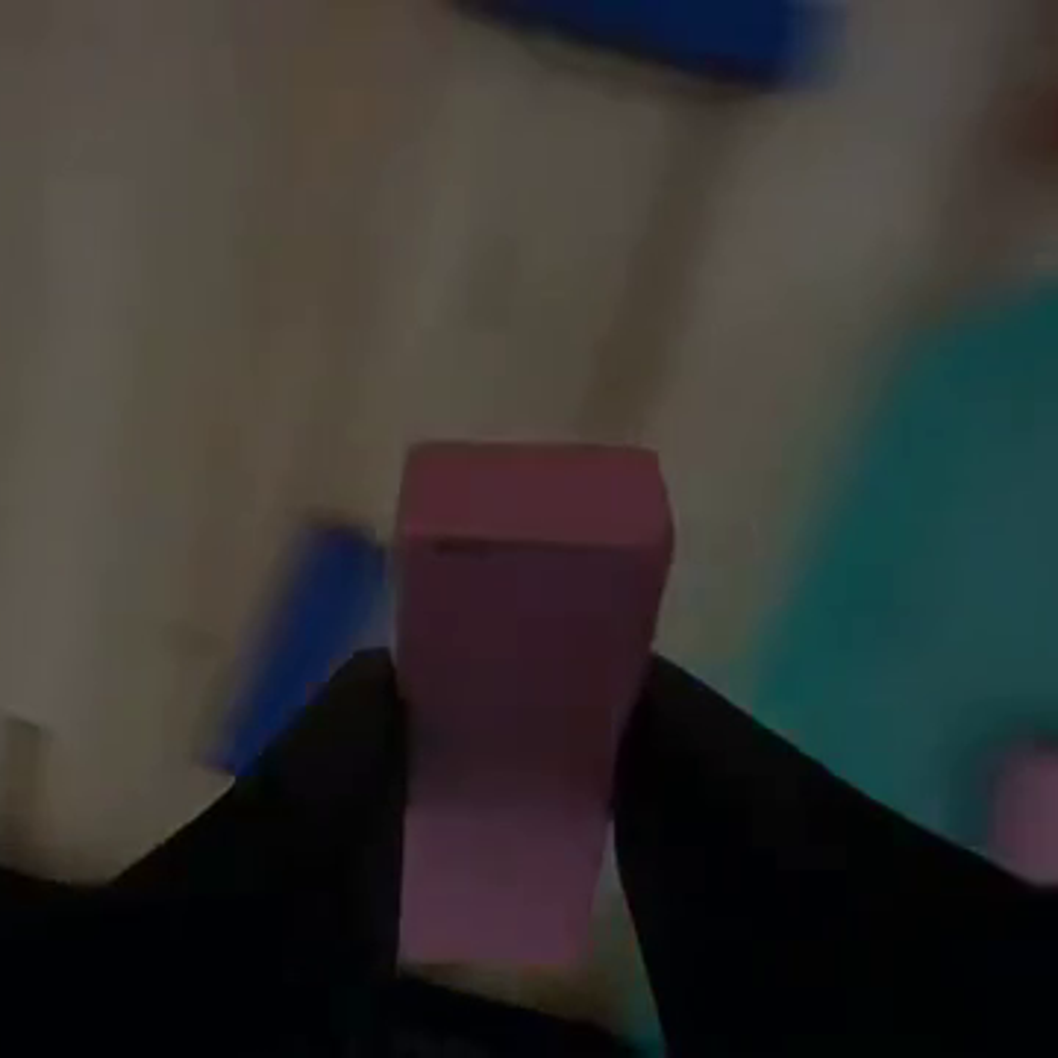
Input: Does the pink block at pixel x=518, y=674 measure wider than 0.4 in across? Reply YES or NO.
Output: YES.
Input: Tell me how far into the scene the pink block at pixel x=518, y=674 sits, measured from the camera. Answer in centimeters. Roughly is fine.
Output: Roughly 9 cm.
